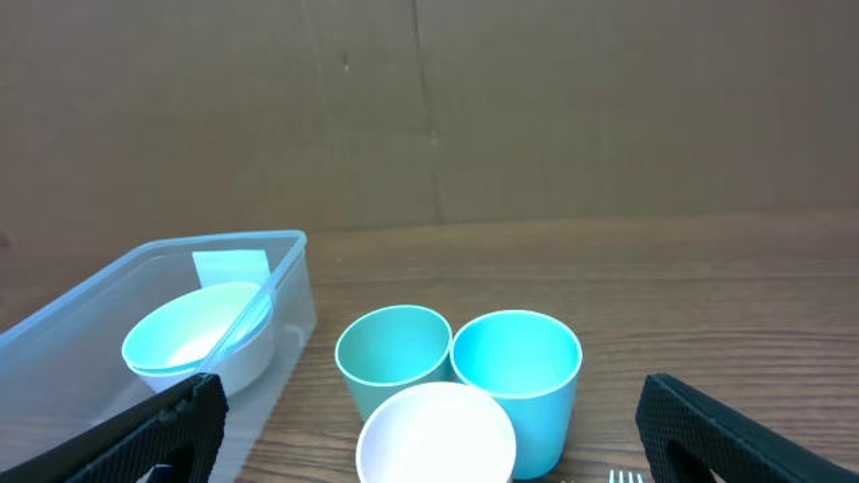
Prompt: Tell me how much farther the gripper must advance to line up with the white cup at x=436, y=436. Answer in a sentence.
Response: Along where the gripper points, the separation between its tips and the white cup at x=436, y=436 is 8.9 cm.

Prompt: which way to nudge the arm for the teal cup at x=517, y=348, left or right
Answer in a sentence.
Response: Relative to the gripper, the teal cup at x=517, y=348 is on the right.

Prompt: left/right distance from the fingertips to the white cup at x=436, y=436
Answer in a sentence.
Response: The left-right offset of the white cup at x=436, y=436 with respect to the end effector is 0.5 cm to the right.

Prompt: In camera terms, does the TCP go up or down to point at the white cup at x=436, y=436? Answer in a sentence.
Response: Per the wrist feed, pointing the jaws at the white cup at x=436, y=436 needs a move down.

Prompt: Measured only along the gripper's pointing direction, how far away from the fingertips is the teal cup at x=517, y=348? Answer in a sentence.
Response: The forward distance from the fingertips along the gripper's pointing direction to the teal cup at x=517, y=348 is 16.6 cm.

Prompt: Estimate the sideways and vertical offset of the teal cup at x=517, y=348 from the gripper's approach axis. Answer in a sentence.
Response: In the gripper's frame, pointing the fingers straight at the teal cup at x=517, y=348 calls for a shift of 6.1 cm to the right and 11.8 cm down.

